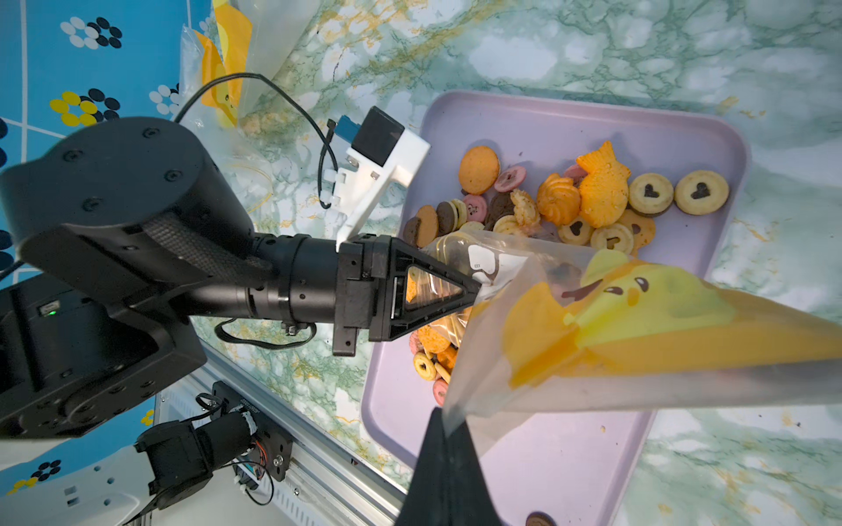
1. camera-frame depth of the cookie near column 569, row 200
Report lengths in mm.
About 234 mm
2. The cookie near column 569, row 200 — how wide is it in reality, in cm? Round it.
About 4 cm
